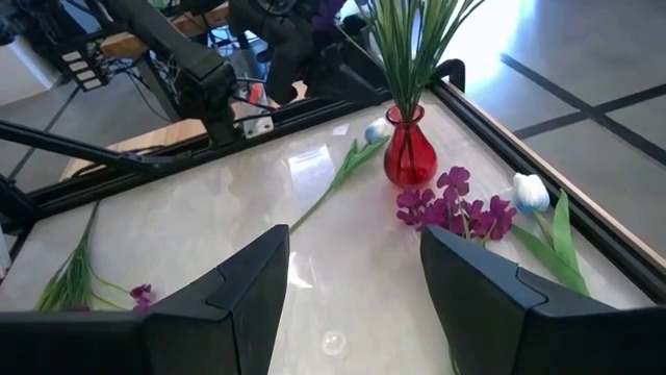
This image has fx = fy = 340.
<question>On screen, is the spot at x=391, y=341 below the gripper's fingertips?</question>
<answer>yes</answer>
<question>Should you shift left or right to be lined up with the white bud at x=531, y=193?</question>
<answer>right</answer>
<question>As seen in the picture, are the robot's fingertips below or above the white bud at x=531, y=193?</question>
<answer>below</answer>
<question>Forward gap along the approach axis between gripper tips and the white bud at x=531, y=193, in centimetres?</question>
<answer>23.6 cm</answer>
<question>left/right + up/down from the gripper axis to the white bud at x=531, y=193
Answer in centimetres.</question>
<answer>right 20.2 cm, down 7.8 cm</answer>
